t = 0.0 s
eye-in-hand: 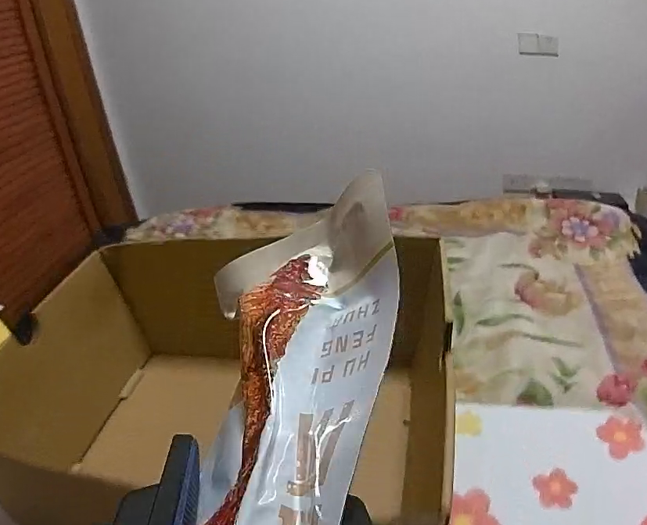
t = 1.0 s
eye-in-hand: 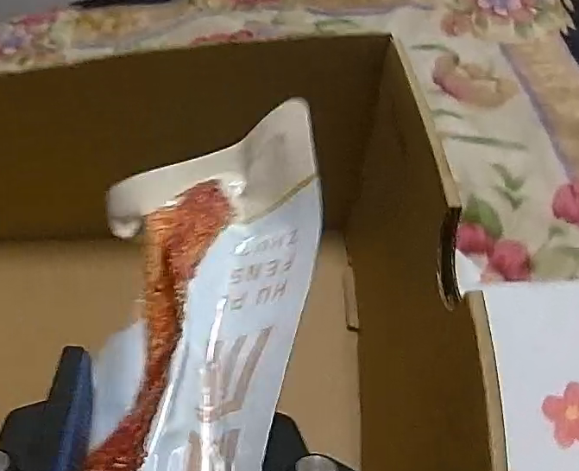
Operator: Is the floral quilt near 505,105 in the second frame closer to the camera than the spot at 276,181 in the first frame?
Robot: Yes
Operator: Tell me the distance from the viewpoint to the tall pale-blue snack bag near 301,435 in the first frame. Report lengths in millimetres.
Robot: Roughly 93 mm
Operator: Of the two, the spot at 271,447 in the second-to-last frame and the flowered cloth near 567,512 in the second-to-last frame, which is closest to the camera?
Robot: The spot at 271,447 in the second-to-last frame
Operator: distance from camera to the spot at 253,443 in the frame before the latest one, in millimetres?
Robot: Roughly 95 mm
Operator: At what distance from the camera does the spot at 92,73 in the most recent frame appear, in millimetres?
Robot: Roughly 232 mm
